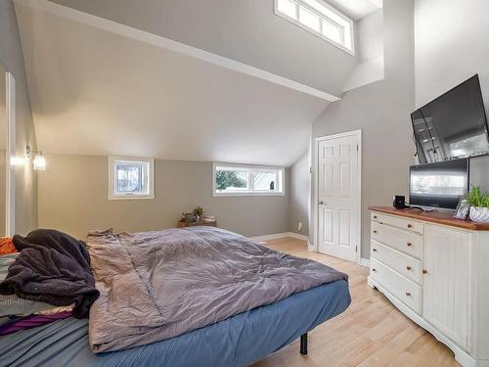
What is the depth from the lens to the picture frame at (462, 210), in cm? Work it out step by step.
Opposite edges: (465, 197), (459, 219)
Actual span parallel to the image plane: about 16.8 cm
Span in pixels = sqrt((465 - 459)^2 + (219 - 197)^2) = 23 px
Focal length: about 250 px
Distance = focal length * actual span / span in pixels = 250 * 16.8 / 23 = 182.6 cm
